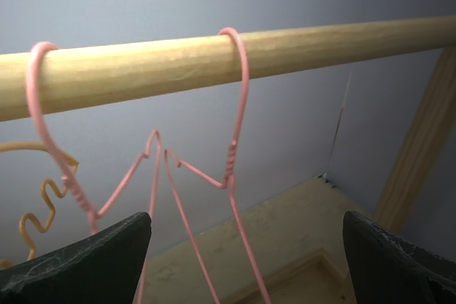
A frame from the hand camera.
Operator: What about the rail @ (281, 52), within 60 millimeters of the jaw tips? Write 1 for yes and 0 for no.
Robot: 0
